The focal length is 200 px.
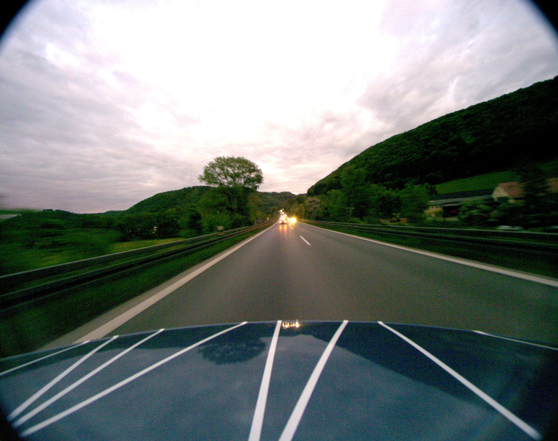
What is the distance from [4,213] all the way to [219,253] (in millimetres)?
9278

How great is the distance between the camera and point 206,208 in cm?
4580

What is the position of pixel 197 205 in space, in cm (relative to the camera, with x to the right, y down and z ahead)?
(-1670, -357, 3959)

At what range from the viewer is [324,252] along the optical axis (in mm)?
9628

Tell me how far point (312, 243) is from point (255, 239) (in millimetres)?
5715

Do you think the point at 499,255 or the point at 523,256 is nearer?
the point at 523,256

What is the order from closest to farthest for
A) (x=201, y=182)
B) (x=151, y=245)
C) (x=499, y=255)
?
(x=499, y=255) → (x=151, y=245) → (x=201, y=182)

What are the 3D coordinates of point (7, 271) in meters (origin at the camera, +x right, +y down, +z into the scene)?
(-9.66, 1.72, 6.94)

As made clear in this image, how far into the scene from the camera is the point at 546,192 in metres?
39.0

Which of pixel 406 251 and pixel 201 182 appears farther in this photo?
pixel 201 182

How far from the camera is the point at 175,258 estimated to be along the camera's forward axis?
6959mm

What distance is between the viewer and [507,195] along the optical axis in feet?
174

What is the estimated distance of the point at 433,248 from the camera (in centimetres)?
868

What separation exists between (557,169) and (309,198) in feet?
174

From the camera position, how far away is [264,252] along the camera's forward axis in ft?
33.2

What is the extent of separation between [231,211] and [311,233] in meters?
36.8

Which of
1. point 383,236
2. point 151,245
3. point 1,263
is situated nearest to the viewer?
point 1,263

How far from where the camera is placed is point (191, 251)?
8225 mm

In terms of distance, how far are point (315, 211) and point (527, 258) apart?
51290 millimetres

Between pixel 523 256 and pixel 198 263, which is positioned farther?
pixel 198 263

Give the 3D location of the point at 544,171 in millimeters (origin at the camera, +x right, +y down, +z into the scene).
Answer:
(55645, -10721, 41290)

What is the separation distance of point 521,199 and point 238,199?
2699 inches

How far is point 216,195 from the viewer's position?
41.4 m
